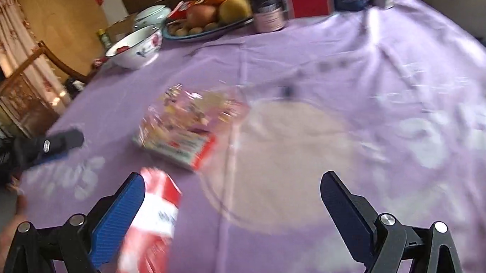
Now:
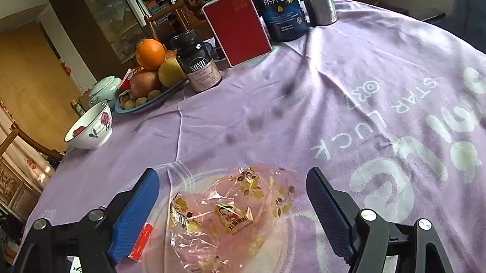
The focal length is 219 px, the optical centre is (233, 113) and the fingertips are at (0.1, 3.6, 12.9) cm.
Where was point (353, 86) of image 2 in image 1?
[404, 62]
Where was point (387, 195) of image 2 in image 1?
[425, 145]
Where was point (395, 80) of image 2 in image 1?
[437, 69]
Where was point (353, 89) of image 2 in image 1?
[404, 64]
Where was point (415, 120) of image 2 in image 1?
[449, 101]
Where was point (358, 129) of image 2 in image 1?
[405, 93]
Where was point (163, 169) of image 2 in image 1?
[228, 89]
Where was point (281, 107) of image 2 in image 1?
[347, 59]
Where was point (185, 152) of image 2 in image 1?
[249, 78]
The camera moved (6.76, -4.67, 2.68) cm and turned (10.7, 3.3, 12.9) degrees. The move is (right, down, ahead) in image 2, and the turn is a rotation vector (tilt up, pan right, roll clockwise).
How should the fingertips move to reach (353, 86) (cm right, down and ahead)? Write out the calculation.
In image 1: (404, 62)
Lens distortion: too large to triangulate
Depth by eye ≈ 24.8 cm
Right of the camera ≈ 15.3 cm
Down from the camera ≈ -3.4 cm
Offset = (right, down, depth) - fingertips = (15.3, -3.4, 24.8) - (0.1, 3.6, 12.9) = (15.2, -7.0, 11.9) cm
Would closing now pinch that exact spot? no
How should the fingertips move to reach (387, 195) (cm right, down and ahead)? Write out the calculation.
In image 1: (425, 145)
Lens distortion: too large to triangulate
Depth by eye ≈ 13.3 cm
Right of the camera ≈ 12.2 cm
Down from the camera ≈ 6.5 cm
Offset = (right, down, depth) - fingertips = (12.2, 6.5, 13.3) - (0.1, 3.6, 12.9) = (12.1, 2.9, 0.4) cm
Would closing now pinch that exact spot? no
